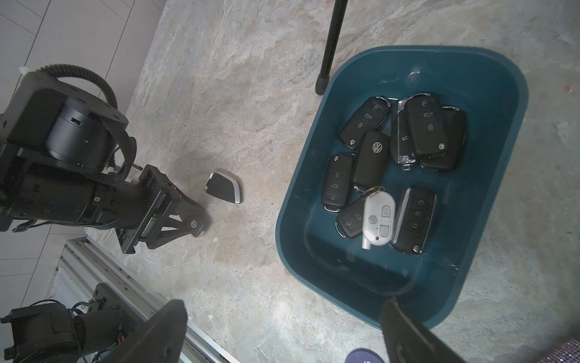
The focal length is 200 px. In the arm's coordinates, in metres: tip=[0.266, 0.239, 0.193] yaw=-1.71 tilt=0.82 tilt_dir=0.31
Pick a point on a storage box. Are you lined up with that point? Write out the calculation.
Storage box: pixel (301, 175)
Where the gripper would land, going straight down: (344, 270)
Offset right in the picture: about -0.034 m
Offset up in the picture: about 0.101 m
Picture right, in the arm's axes = (cos(yaw), sin(yaw)) = (cos(-1.71), sin(-1.71)) = (-0.139, -0.990)
Picture up, in the arm's axes = (-sin(yaw), cos(yaw)) = (0.990, -0.139)
Move = offset right * picture right + offset up * picture up = -0.034 * (-0.139, -0.990) + 0.101 * (0.990, -0.139) = (0.105, 0.020) m
New position = tip + move = (0.266, 0.239) + (0.105, 0.020) = (0.371, 0.259) m
Length of the move = sqrt(0.105^2 + 0.020^2) = 0.107 m
Lined up (within 0.02 m)? 0.107 >= 0.02, so no
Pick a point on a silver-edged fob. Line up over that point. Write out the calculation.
Silver-edged fob: pixel (224, 190)
Where the gripper would land, going straight down: (344, 270)
Offset right in the picture: about -0.186 m
Offset up in the picture: about 0.110 m
Picture right, in the arm's axes = (cos(yaw), sin(yaw)) = (cos(-1.71), sin(-1.71)) = (-0.139, -0.990)
Picture up, in the arm's axes = (-sin(yaw), cos(yaw)) = (0.990, -0.139)
Move = offset right * picture right + offset up * picture up = -0.186 * (-0.139, -0.990) + 0.110 * (0.990, -0.139) = (0.135, 0.169) m
New position = tip + move = (0.266, 0.239) + (0.135, 0.169) = (0.401, 0.408) m
Length of the move = sqrt(0.135^2 + 0.169^2) = 0.216 m
Lined up already (within 0.02 m)? 0.216 >= 0.02, so no
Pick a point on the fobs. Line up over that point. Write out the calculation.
Fobs: pixel (370, 157)
Where the gripper would land, going straight down: (344, 270)
Offset right in the picture: about 0.042 m
Offset up in the picture: about 0.123 m
Picture right, in the arm's axes = (cos(yaw), sin(yaw)) = (cos(-1.71), sin(-1.71)) = (-0.139, -0.990)
Picture up, in the arm's axes = (-sin(yaw), cos(yaw)) = (0.990, -0.139)
Move = offset right * picture right + offset up * picture up = 0.042 * (-0.139, -0.990) + 0.123 * (0.990, -0.139) = (0.116, -0.059) m
New position = tip + move = (0.266, 0.239) + (0.116, -0.059) = (0.382, 0.180) m
Length of the move = sqrt(0.116^2 + (-0.059)^2) = 0.130 m
Lined up already (within 0.02 m)? 0.130 >= 0.02, so no
